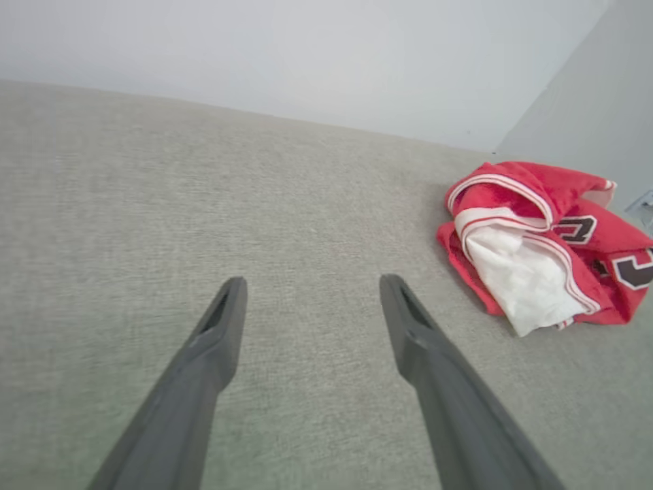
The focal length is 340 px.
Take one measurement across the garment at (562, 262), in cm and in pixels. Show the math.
True size ≈ 16.6 cm
Edges: (485, 163), (610, 323)
Size in pixels = √((610 − 485)² + (323 − 163)²) = 203 px
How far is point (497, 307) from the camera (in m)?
0.23
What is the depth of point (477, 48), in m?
0.53
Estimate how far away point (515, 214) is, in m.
0.25
